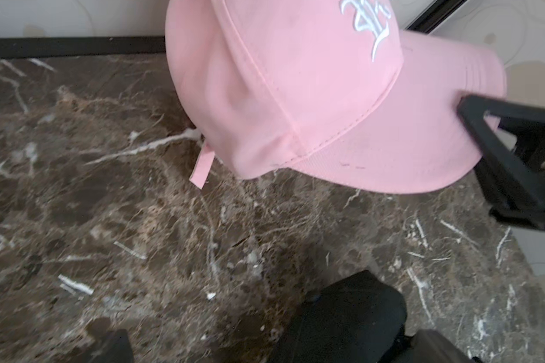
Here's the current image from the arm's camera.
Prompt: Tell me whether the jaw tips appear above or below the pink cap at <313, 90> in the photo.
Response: The jaw tips appear below the pink cap at <313, 90> in the photo.

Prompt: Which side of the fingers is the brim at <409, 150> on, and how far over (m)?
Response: About 0.098 meters right, I think.

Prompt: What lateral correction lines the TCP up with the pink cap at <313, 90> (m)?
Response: That's 0.026 meters right.

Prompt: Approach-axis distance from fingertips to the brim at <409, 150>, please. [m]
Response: About 0.131 meters.

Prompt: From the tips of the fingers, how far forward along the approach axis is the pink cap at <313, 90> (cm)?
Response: Estimated 12.3 centimeters.

